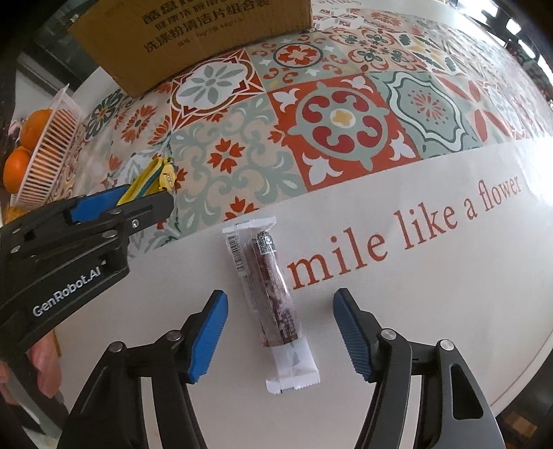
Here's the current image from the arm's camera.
Depth reading at pixel (378,167)? Reply in plain English.
Answer:
Approximately 131 mm.
What's the straight distance from pixel (199,67) over to pixel (226,191)? Reply in plain English.
Answer:
Close to 172 mm.
How far is pixel (378,167) from pixel (174,145)? Reply in plain English.
Answer:
About 166 mm.
camera to pixel (199,67) distance pls
Reply in plain English.
Answer:
About 171 mm.
What's the depth to pixel (174,145)? Reply in plain English.
Answer:
Depth: 158 mm.
What is the distance between the camera and pixel (220,404)? Reply in plain English.
Answer:
I'd say 122 mm.
